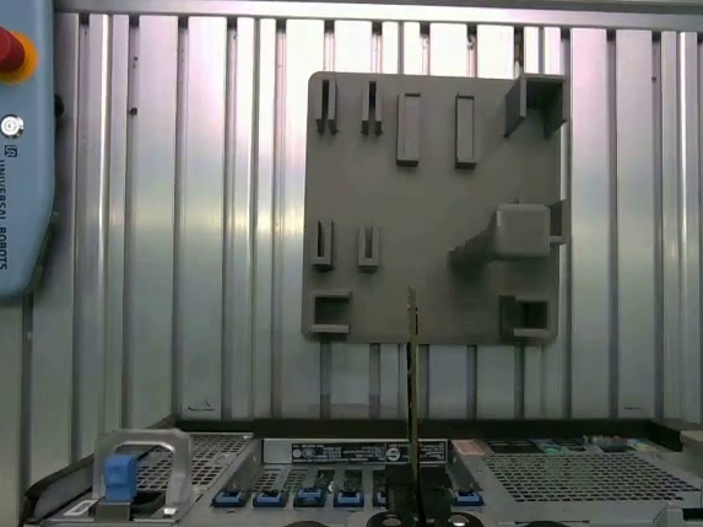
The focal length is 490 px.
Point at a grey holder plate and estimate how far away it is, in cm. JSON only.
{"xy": [423, 162], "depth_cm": 39.1}
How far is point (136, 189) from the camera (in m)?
0.390
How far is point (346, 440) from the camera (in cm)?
37.5
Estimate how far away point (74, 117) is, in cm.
38.8
